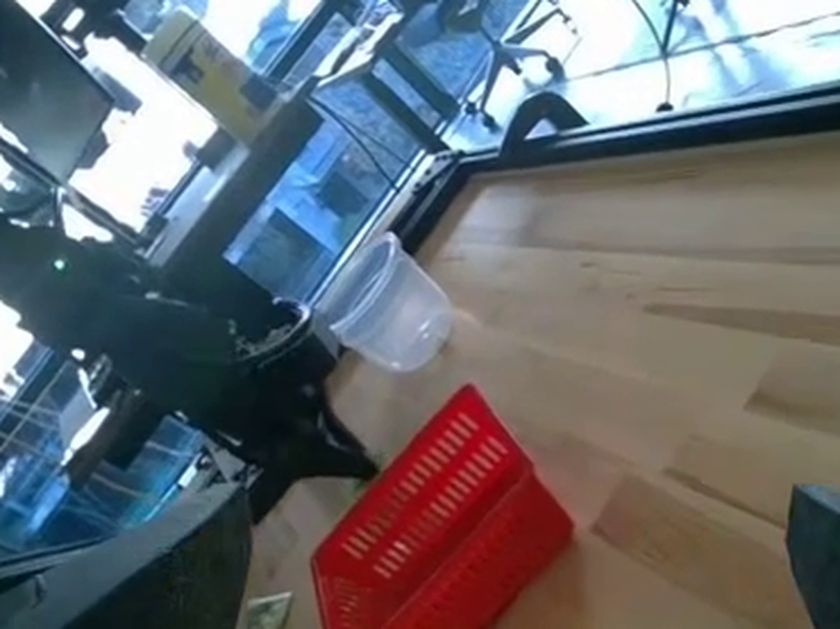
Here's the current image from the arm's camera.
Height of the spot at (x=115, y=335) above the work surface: 22.1 centimetres
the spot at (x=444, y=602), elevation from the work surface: 4.2 centimetres
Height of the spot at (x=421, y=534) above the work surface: 1.6 centimetres
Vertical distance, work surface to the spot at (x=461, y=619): 2.2 centimetres
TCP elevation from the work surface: 20.5 centimetres
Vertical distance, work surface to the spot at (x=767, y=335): 0.0 centimetres
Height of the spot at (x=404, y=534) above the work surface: 2.3 centimetres
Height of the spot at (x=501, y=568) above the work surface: 2.8 centimetres
